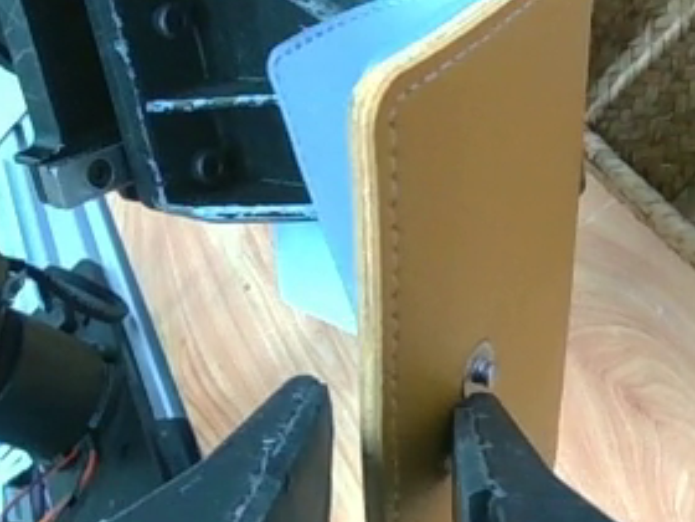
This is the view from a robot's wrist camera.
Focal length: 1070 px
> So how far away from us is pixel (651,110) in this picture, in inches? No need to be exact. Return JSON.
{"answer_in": 14}
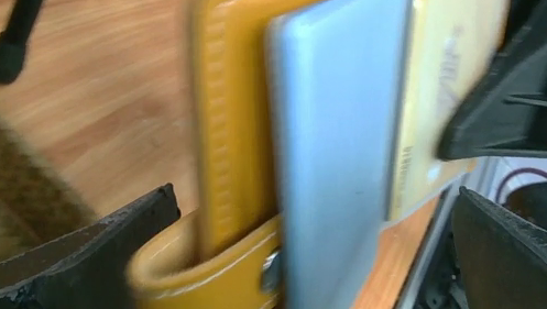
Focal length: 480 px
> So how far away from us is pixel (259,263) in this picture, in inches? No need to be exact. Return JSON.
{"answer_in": 4}
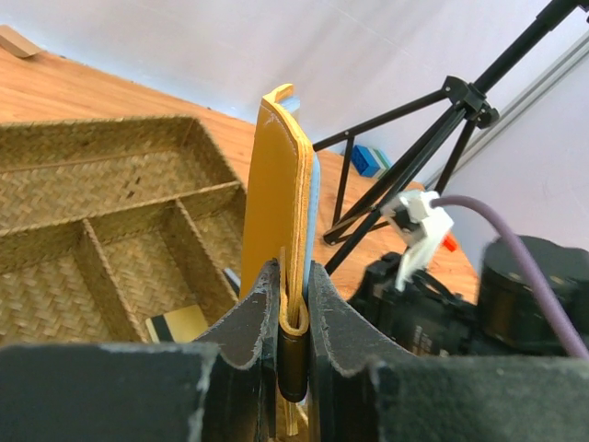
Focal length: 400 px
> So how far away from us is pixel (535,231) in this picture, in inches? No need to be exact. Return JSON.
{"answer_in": 32}
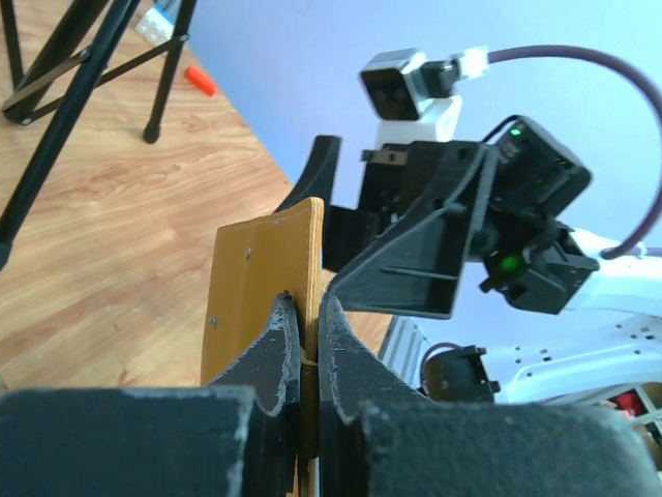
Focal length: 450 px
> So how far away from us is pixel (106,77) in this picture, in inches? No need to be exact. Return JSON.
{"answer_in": 15}
